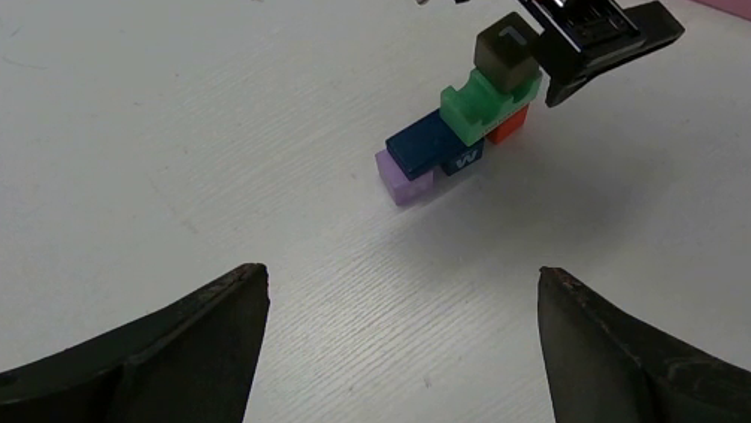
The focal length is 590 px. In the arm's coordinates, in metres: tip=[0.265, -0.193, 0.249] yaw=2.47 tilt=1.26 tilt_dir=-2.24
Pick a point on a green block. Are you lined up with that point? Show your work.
Green block: pixel (472, 109)
Spot straight below the gripper: (411, 379)
Error right in the image: about 0.035 m
Error up in the image: about 0.150 m
Image right, in the arm's axes = (cos(yaw), sin(yaw)) = (cos(2.47), sin(2.47)) = (-0.783, 0.622)
Image up, in the arm's axes = (-sin(yaw), cos(yaw)) = (-0.622, -0.783)
Move = error right * image right + error up * image up = 0.035 * (-0.783, 0.622) + 0.150 * (-0.622, -0.783) = (-0.121, -0.096) m
New position = tip + move = (0.265, -0.193) + (-0.121, -0.096) = (0.144, -0.289) m
Length of the move = sqrt((-0.121)^2 + (-0.096)^2) = 0.154 m
Lined up (within 0.02 m)? 0.154 >= 0.02, so no
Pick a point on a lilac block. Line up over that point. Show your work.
Lilac block: pixel (403, 189)
Spot straight below the gripper: (411, 379)
Error right in the image: about -0.007 m
Error up in the image: about 0.120 m
Image right, in the arm's axes = (cos(yaw), sin(yaw)) = (cos(2.47), sin(2.47)) = (-0.783, 0.622)
Image up, in the arm's axes = (-sin(yaw), cos(yaw)) = (-0.622, -0.783)
Move = error right * image right + error up * image up = -0.007 * (-0.783, 0.622) + 0.120 * (-0.622, -0.783) = (-0.069, -0.098) m
New position = tip + move = (0.265, -0.193) + (-0.069, -0.098) = (0.196, -0.291) m
Length of the move = sqrt((-0.069)^2 + (-0.098)^2) = 0.120 m
Lined up before moving (within 0.02 m)? 0.120 >= 0.02, so no
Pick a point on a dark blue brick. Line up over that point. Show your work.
Dark blue brick: pixel (426, 144)
Spot straight below the gripper: (411, 379)
Error right in the image: about 0.008 m
Error up in the image: about 0.141 m
Image right, in the arm's axes = (cos(yaw), sin(yaw)) = (cos(2.47), sin(2.47)) = (-0.783, 0.622)
Image up, in the arm's axes = (-sin(yaw), cos(yaw)) = (-0.622, -0.783)
Move = error right * image right + error up * image up = 0.008 * (-0.783, 0.622) + 0.141 * (-0.622, -0.783) = (-0.094, -0.105) m
New position = tip + move = (0.265, -0.193) + (-0.094, -0.105) = (0.171, -0.298) m
Length of the move = sqrt((-0.094)^2 + (-0.105)^2) = 0.141 m
Lined up before moving (within 0.02 m)? 0.141 >= 0.02, so no
